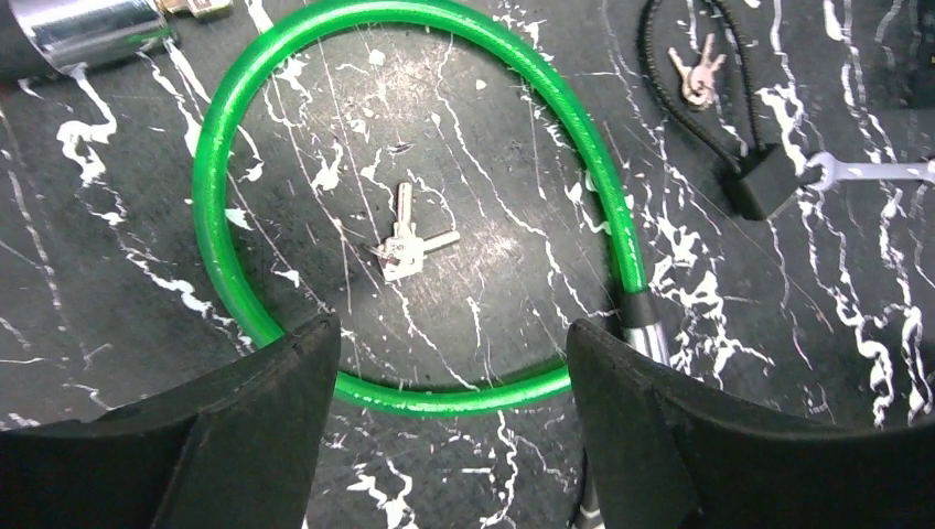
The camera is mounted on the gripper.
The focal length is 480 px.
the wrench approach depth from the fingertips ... 16.1 cm.
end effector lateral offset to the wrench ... Right: 24.8 cm.
